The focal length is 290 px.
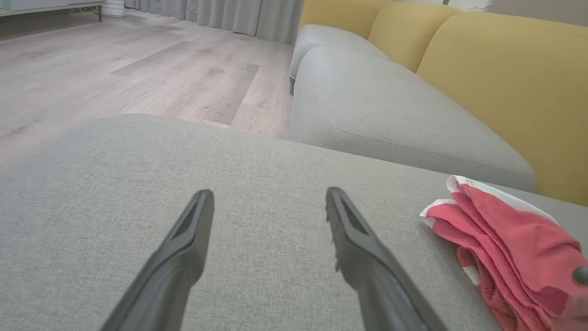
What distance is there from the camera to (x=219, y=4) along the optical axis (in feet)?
11.26

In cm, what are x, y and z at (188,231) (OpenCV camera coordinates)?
(-3.1, 1.9, 8.1)

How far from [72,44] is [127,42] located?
16.03 inches

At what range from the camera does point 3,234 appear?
0.20 meters

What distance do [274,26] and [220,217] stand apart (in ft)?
12.29

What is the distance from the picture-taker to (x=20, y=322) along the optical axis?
154 mm

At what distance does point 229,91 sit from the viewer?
5.549ft

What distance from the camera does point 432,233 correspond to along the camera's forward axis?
316 mm

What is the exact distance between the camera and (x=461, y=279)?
268mm

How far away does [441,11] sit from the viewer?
161.7cm

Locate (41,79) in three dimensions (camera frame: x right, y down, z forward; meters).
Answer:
(-1.180, -0.408, 1.234)

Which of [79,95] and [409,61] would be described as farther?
[409,61]

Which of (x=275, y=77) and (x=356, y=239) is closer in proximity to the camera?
(x=356, y=239)

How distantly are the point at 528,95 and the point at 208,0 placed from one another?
353.3 centimetres

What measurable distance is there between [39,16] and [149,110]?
6.614ft

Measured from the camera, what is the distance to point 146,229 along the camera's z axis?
9.18 inches

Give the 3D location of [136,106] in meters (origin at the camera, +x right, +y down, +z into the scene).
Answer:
(-0.697, -0.263, 1.227)

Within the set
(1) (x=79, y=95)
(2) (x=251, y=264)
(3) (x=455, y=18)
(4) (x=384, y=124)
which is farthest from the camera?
(3) (x=455, y=18)

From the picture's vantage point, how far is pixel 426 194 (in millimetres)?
390

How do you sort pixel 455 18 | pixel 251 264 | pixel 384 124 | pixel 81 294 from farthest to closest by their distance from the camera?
pixel 455 18 > pixel 384 124 > pixel 251 264 > pixel 81 294

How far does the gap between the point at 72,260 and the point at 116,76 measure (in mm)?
1603

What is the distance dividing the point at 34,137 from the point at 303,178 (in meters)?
1.02
